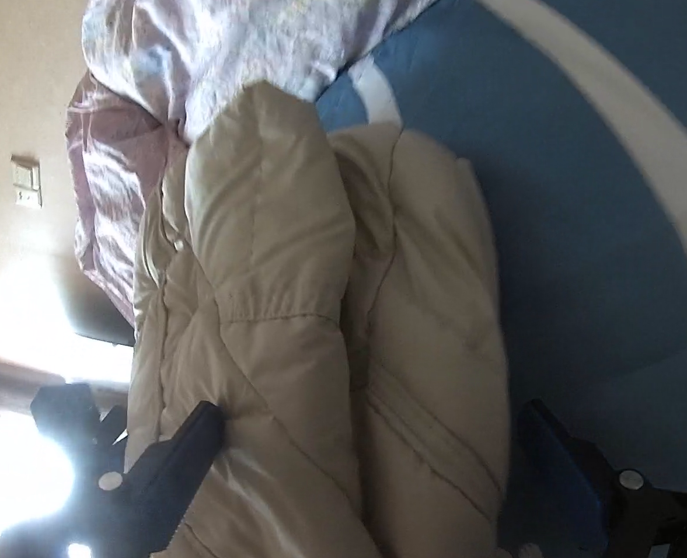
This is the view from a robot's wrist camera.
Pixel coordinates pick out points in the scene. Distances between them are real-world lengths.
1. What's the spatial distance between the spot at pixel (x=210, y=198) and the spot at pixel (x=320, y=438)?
0.098 m
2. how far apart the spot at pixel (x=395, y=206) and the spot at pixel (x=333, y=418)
0.076 m
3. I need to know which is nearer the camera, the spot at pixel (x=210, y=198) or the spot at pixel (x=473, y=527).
The spot at pixel (x=473, y=527)
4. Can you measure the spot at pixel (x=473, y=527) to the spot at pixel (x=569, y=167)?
0.139 m
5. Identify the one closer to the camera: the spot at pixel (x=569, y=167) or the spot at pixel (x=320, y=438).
The spot at pixel (x=320, y=438)
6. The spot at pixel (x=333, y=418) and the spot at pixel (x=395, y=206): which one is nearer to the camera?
The spot at pixel (x=333, y=418)
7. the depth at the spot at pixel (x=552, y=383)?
0.110 m
